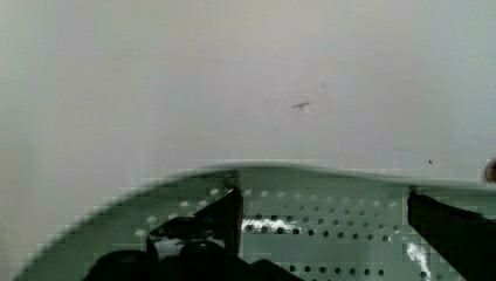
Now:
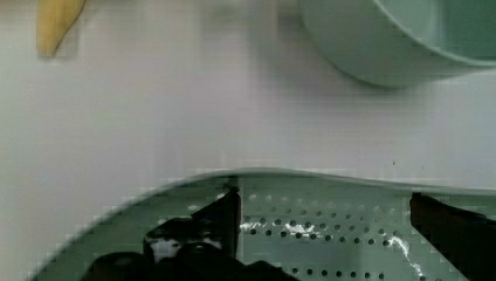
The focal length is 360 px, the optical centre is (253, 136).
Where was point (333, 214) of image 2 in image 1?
moved
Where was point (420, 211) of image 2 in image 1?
on the gripper
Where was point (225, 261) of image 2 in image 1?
on the gripper
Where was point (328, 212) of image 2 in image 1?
moved
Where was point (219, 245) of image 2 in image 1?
on the gripper
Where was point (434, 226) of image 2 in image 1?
on the gripper
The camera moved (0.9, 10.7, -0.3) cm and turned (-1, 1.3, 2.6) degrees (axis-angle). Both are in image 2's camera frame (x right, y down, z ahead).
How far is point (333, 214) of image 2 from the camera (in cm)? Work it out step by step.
Same point in image 1: it moved, so can't triangulate
Depth by eye ≈ 19.4 cm
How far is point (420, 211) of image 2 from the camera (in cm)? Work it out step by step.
Same point in image 1: it moves with the camera, so can't triangulate
Depth by eye ≈ 15.8 cm
